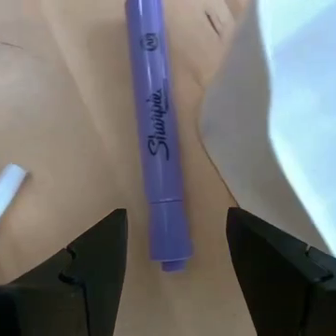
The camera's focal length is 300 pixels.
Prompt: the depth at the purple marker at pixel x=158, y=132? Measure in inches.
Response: About 5.0 inches

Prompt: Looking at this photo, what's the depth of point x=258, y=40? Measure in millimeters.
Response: About 71 millimeters

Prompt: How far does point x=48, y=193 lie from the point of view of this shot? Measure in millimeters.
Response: About 130 millimeters

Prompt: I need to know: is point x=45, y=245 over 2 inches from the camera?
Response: Yes

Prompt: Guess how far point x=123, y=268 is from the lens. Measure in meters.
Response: About 0.094 meters

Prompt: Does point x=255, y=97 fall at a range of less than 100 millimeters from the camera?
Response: Yes

